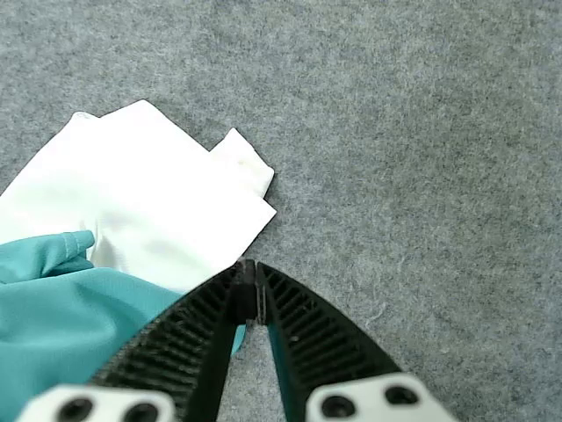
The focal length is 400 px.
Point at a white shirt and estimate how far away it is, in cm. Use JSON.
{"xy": [148, 203], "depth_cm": 23.3}
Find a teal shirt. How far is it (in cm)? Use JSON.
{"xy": [62, 308], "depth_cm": 17.4}
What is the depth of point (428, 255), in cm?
24.6
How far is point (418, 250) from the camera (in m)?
0.25
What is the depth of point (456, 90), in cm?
24.5
